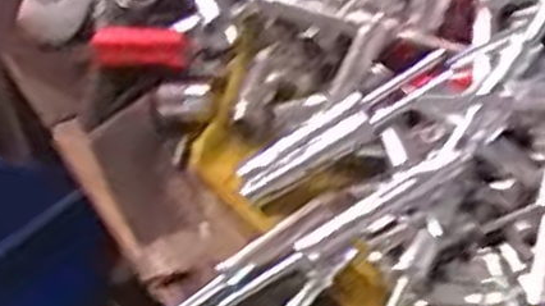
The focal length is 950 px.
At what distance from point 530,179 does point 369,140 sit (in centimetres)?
10.0

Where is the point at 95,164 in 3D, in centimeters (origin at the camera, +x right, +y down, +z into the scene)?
(-11.0, 0.8, 61.5)

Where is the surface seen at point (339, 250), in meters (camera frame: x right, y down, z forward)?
(0.038, 0.055, 0.532)

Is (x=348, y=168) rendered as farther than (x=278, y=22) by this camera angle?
No

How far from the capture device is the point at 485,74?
0.545 metres

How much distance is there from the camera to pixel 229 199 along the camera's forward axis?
1.927 feet

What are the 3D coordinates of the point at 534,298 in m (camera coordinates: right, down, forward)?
(0.136, 0.076, 0.484)

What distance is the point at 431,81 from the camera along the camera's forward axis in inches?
22.20

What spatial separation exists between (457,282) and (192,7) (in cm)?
28.6

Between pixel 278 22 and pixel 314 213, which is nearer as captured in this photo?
pixel 314 213

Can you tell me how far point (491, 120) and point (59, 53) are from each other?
324mm

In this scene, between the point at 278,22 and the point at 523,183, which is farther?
the point at 278,22

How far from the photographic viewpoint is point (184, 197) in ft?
1.943

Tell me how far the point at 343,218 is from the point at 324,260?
27 mm

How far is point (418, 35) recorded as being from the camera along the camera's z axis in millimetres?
606

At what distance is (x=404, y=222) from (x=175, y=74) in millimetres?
203

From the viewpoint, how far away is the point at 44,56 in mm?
692

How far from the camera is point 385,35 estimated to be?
23.30 inches

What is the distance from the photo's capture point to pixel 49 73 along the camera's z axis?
2.276ft

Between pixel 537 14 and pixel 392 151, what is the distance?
11.8cm

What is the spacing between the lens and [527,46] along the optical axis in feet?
1.740
